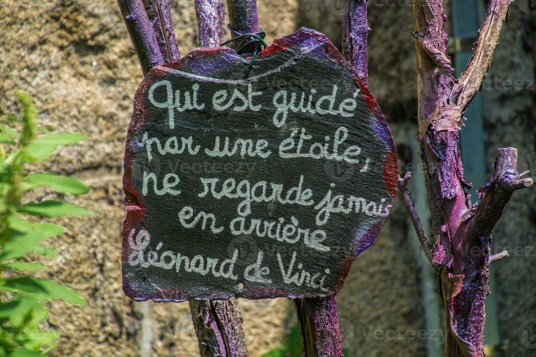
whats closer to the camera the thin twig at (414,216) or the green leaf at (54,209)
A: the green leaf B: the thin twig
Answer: A
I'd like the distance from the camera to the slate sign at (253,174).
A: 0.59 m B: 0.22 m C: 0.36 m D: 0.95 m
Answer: A
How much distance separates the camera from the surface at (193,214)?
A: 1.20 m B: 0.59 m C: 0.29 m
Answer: B
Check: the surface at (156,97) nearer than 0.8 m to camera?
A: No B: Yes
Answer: B
